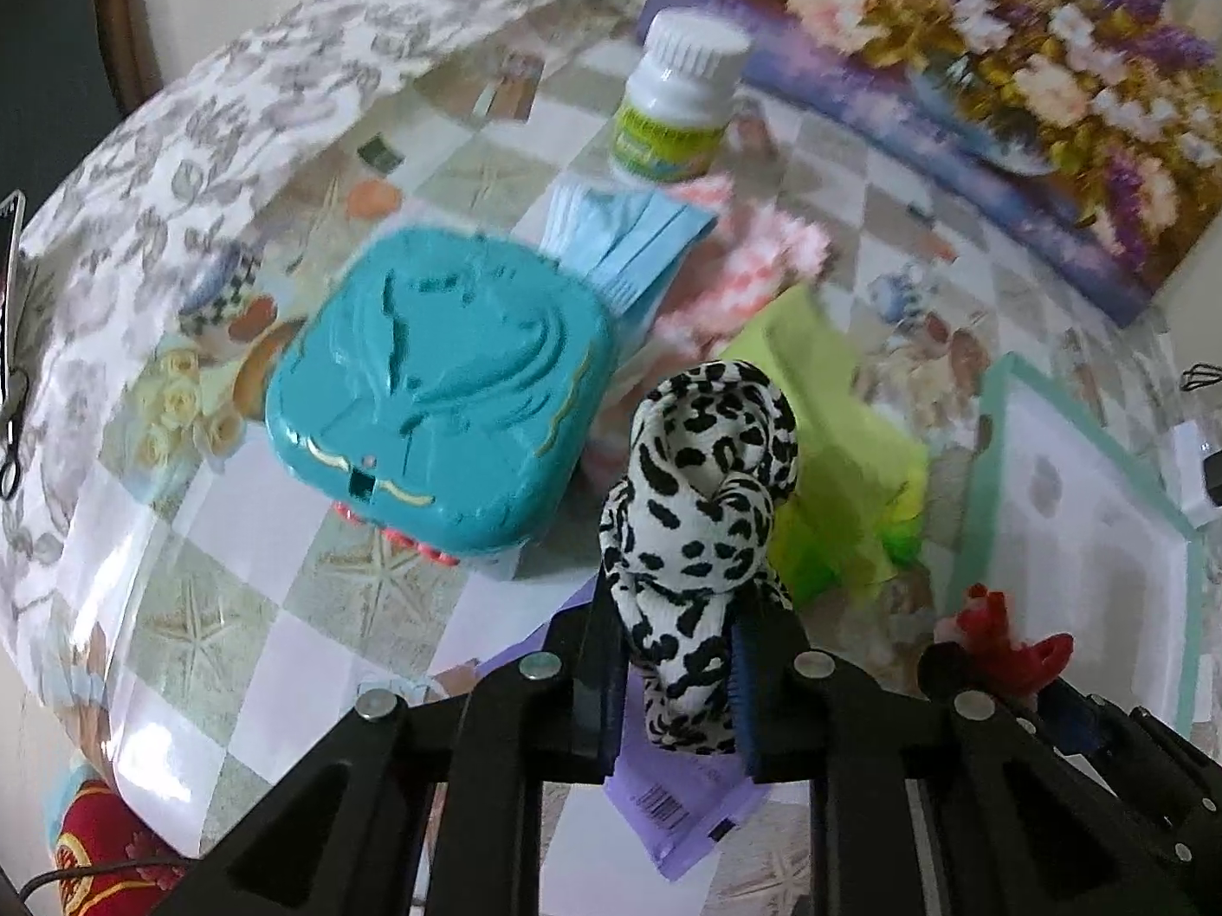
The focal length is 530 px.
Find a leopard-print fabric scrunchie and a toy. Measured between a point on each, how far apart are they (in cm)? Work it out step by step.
Leopard-print fabric scrunchie: pixel (701, 519), depth ≈ 8.8 cm
Toy: pixel (1005, 636), depth ≈ 13.0 cm
Gap in the image plane ≈ 10.9 cm
Depth gap = 13.0 - 8.8 = 4.2 cm
Total distance = sqrt(gap in the image plane^2 + depth gap^2) = sqrt(10.9^2 + 4.2^2) = 11.7 cm
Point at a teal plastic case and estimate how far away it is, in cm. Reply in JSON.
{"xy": [446, 390], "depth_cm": 11.3}
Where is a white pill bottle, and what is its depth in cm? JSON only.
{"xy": [680, 95], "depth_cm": 22.3}
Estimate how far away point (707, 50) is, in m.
0.200
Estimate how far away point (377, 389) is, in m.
0.109
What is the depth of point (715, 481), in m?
0.100
